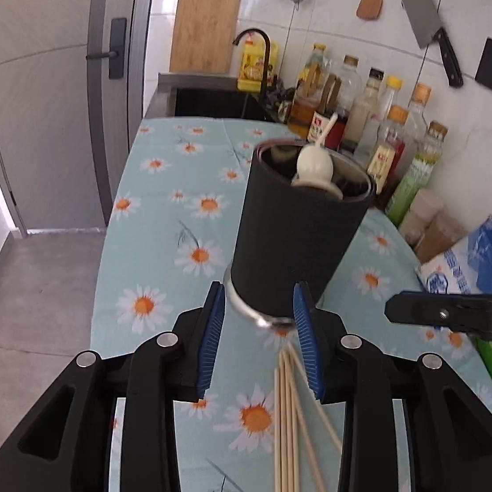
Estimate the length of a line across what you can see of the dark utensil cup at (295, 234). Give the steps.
Real size ≈ 9.5 cm
Edges: (239, 223), (348, 245)
Size in the image = √((348 - 239)² + (245 - 223)²) = 111 px
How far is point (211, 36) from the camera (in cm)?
92.3
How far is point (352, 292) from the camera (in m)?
0.333
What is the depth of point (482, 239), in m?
0.302
